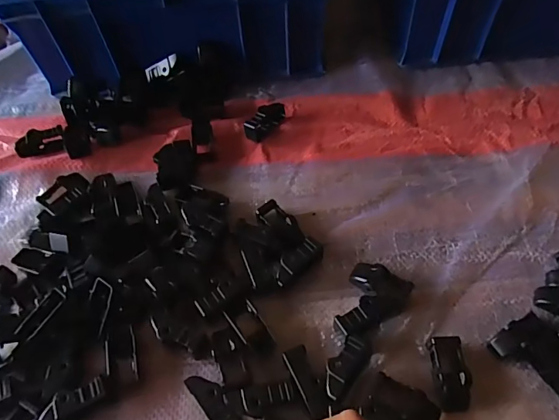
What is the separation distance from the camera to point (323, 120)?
0.479 metres

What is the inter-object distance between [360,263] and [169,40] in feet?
1.016

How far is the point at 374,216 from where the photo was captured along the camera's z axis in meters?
0.409

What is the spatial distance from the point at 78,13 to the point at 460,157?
40.6 centimetres

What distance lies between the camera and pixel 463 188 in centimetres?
42.1

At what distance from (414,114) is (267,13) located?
18.9 centimetres

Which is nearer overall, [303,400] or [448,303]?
[303,400]

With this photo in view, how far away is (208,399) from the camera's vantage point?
0.305 m

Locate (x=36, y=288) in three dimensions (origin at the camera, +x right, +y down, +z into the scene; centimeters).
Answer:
(-20.3, 6.6, 36.9)

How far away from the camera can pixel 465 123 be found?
46.1cm

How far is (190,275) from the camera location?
36.1cm

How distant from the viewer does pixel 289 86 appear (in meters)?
0.516

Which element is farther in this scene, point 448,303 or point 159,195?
point 159,195

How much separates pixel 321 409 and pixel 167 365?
0.122 m

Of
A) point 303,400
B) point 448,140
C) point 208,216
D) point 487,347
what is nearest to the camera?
point 303,400

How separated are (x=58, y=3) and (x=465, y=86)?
433 mm

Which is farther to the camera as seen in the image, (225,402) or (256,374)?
(256,374)

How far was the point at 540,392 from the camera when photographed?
0.317 meters

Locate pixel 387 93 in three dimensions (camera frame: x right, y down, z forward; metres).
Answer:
(0.120, -0.128, 0.487)

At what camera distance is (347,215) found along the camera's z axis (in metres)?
0.411

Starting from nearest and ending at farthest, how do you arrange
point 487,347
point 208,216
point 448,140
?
point 487,347, point 208,216, point 448,140

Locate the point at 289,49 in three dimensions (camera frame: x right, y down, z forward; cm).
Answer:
(1.2, -18.0, 49.3)
